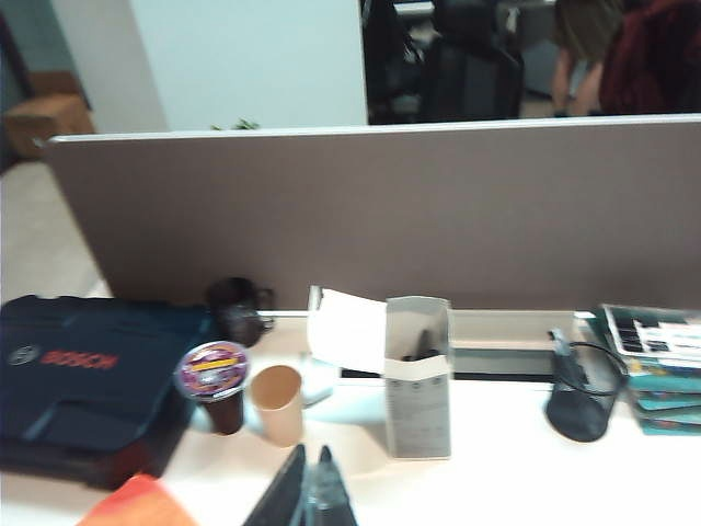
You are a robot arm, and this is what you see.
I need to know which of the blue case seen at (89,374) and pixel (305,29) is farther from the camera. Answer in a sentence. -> Checking the blue case seen at (89,374) against pixel (305,29), the farther from the camera turns out to be pixel (305,29).
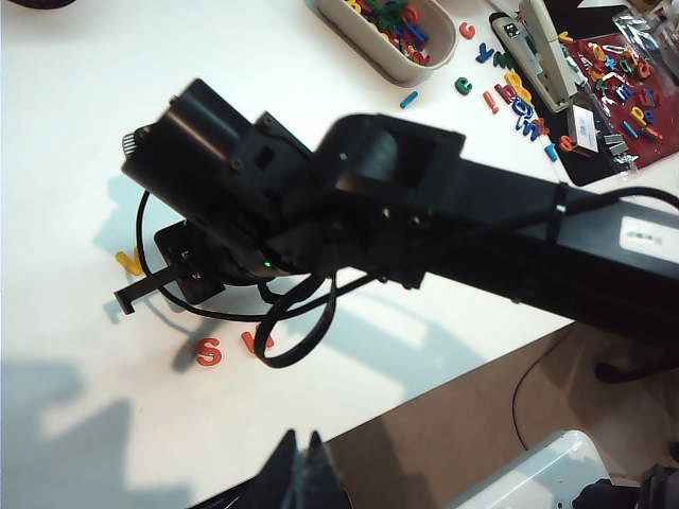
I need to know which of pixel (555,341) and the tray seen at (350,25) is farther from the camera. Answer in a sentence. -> Checking pixel (555,341) against the tray seen at (350,25), the farther from the camera turns out to be pixel (555,341).
